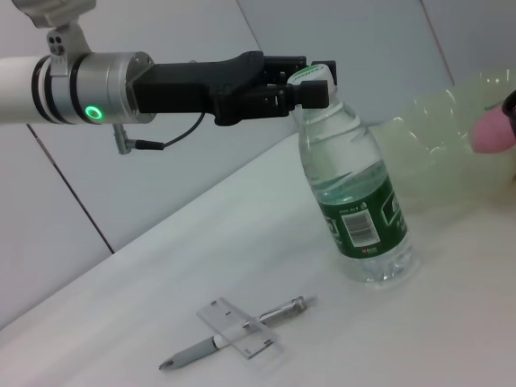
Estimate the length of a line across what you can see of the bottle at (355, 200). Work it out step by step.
Physical size ~ 18.6 cm
Endpoints: (308, 68), (385, 281)
Apparent size = sqrt((385 - 308)**2 + (281 - 68)**2) = 226 px
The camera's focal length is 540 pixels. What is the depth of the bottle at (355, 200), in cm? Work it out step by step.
Depth = focal length * physical size / apparent size = 540 * 18.6 / 226 = 44.4 cm
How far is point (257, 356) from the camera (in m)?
0.433
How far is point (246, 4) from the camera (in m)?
0.928
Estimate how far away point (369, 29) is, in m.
0.719
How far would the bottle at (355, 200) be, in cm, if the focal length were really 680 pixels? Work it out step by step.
Depth = focal length * physical size / apparent size = 680 * 18.6 / 226 = 56.0 cm
